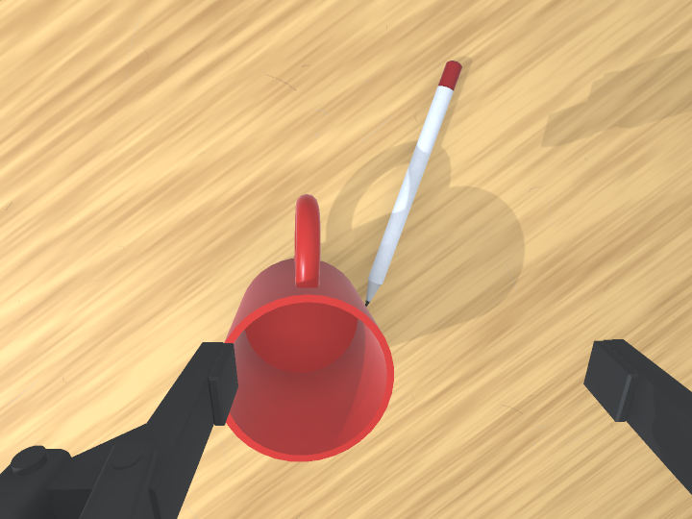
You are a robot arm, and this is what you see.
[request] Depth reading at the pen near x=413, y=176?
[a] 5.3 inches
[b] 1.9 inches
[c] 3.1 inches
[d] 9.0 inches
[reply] d
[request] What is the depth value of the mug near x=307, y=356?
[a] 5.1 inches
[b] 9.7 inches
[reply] b
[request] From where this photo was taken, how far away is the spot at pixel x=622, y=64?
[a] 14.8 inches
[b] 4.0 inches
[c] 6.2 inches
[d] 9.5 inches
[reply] d
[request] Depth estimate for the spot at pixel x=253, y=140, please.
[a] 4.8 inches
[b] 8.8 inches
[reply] b
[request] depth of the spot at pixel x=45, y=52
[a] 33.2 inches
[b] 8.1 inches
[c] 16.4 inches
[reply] b
